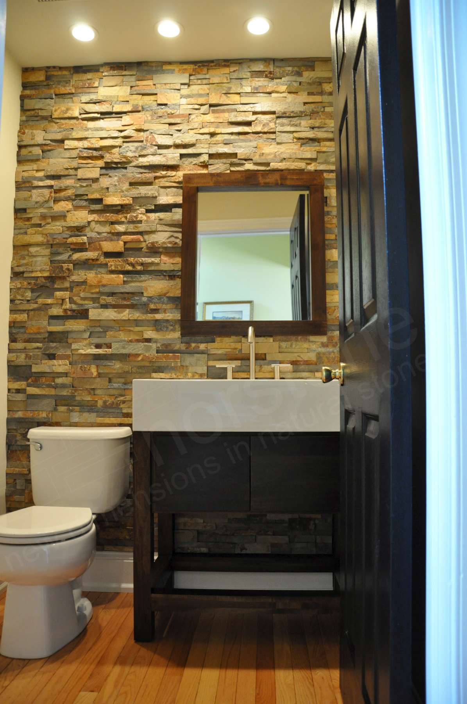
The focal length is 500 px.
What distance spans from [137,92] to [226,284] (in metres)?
1.08

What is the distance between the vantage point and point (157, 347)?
2.42 m

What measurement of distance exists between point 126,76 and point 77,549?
7.36ft

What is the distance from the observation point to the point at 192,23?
227 cm

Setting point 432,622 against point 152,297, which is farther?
point 152,297

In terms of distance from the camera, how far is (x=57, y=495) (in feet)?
7.07

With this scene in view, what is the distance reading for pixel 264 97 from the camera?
2.47 meters

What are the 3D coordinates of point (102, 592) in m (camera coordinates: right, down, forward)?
(-0.61, 1.13, 2.32)

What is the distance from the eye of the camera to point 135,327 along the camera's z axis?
8.01ft

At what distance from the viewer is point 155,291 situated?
2.45m

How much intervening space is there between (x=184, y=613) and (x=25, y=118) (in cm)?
250

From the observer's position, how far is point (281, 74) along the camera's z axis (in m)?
2.48

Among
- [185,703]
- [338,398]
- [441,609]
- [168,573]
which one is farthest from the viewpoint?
[168,573]

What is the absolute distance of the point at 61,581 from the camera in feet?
5.79

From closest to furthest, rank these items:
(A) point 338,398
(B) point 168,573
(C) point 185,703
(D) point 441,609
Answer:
(D) point 441,609 → (C) point 185,703 → (A) point 338,398 → (B) point 168,573

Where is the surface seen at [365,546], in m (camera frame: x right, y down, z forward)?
(0.26, 0.38, 0.98)

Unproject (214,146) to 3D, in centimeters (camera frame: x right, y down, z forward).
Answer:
(-10, -102, 247)

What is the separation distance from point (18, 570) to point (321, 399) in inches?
47.3

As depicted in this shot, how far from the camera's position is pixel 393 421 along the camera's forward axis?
736mm

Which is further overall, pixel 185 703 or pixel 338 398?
pixel 338 398

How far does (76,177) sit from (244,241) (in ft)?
3.05

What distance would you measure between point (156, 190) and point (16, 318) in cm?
95

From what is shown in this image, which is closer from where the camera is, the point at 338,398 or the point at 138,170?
the point at 338,398
